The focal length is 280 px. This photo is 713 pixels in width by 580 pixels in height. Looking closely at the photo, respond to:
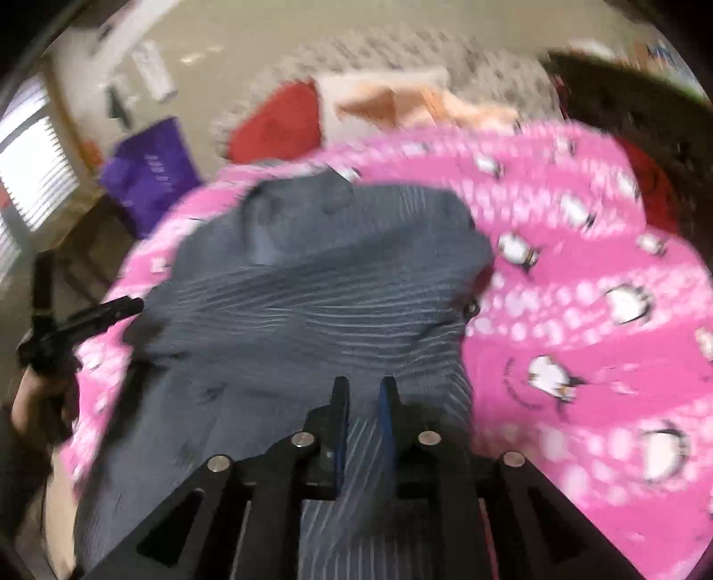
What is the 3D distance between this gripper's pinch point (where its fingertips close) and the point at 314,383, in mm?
88

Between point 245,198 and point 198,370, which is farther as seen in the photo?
point 245,198

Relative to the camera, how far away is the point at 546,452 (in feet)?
0.490

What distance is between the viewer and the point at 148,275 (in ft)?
1.366

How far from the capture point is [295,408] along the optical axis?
0.661 ft

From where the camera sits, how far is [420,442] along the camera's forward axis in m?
0.074

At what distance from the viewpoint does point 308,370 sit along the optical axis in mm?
216

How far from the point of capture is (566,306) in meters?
0.200

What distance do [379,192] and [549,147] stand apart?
33.8cm

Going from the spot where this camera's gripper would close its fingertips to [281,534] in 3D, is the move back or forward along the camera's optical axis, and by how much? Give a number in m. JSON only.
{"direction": "back", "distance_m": 0.086}

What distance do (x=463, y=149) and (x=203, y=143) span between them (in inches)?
45.68

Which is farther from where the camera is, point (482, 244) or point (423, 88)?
point (423, 88)

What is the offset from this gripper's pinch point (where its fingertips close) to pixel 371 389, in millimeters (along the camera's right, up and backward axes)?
(9, -17, -66)

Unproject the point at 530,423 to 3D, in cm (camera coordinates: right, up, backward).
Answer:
(13.1, -8.2, -16.9)

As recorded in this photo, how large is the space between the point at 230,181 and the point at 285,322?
1.427ft

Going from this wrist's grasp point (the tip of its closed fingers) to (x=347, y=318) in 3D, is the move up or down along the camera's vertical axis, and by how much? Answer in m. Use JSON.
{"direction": "up", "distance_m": 0.034}

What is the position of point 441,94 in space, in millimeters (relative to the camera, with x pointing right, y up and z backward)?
(209, 552, -503)

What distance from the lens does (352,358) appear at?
21.0 centimetres

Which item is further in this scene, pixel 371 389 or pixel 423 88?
pixel 423 88

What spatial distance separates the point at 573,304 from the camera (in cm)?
19.7

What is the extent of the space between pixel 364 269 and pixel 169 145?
78.6cm

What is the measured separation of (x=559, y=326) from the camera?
0.649 ft

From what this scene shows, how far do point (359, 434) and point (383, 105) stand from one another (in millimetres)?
699

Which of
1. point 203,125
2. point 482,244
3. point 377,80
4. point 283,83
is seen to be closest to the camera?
point 482,244

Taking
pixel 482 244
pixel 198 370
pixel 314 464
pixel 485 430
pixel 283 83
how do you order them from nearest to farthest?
pixel 314 464, pixel 485 430, pixel 482 244, pixel 198 370, pixel 283 83

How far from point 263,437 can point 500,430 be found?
0.183m

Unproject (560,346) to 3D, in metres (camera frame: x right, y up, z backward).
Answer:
(0.174, -0.027, -0.190)
